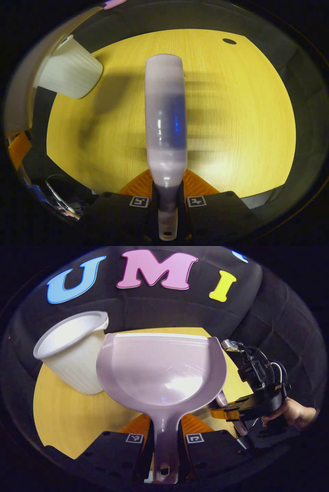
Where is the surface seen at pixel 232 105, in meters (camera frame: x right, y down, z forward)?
(0.143, -0.043, 0.196)

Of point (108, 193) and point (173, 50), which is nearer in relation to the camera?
point (108, 193)

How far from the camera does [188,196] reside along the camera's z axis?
7.4cm

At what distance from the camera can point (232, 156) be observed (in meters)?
0.179

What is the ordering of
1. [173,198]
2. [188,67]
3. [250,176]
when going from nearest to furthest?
1. [173,198]
2. [250,176]
3. [188,67]

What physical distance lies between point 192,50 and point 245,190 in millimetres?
436

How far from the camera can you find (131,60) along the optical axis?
276mm

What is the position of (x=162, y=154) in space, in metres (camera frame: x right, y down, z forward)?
(-0.002, 0.032, 0.093)

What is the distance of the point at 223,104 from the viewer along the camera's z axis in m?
0.201

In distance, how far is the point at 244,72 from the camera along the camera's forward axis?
198mm

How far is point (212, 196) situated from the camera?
61mm

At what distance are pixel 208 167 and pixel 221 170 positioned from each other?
0.098ft

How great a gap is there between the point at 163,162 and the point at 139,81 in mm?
232

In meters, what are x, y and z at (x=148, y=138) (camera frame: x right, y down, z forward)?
(-0.015, 0.017, 0.100)

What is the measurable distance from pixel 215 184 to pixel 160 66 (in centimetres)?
25.0

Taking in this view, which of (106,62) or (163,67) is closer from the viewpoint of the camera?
(163,67)

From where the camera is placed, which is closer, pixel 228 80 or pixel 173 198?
pixel 173 198

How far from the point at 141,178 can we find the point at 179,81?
0.400 ft

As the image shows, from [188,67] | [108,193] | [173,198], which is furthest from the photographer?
[188,67]

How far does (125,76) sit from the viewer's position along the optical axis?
0.871 feet

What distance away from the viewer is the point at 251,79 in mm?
191

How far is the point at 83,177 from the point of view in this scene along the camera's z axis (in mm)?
257

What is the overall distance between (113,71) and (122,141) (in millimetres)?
247
